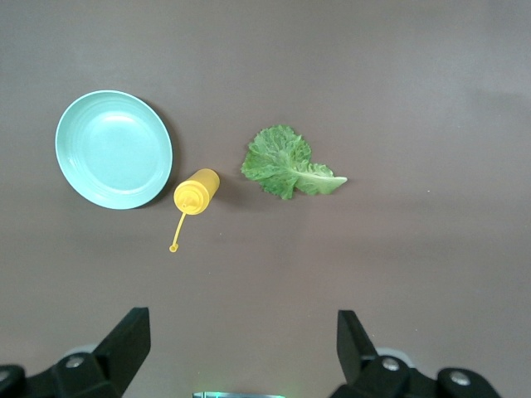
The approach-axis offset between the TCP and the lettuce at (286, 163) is thirty-nine centimetres.
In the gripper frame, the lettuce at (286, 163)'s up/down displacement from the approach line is eight centimetres up.
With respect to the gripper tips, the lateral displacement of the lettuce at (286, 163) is five centimetres right.
